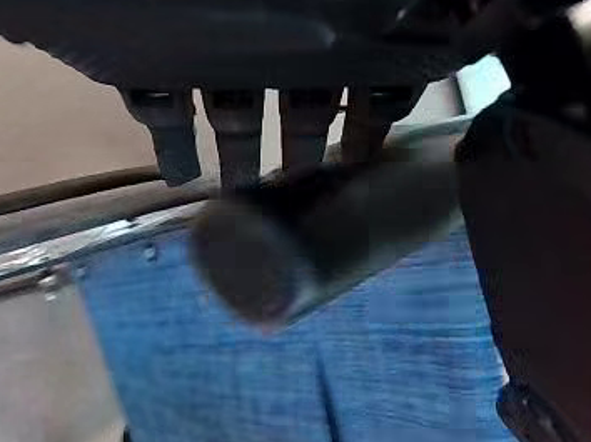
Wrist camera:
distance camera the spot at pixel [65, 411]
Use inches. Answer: 29.6 inches
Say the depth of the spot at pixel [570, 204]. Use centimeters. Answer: 6.3 centimeters
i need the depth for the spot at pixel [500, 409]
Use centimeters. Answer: 9.9 centimeters
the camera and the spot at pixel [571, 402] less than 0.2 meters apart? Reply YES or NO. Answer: YES
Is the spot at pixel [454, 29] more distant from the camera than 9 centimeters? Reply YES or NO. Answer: NO
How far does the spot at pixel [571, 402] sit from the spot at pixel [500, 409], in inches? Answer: 1.0 inches
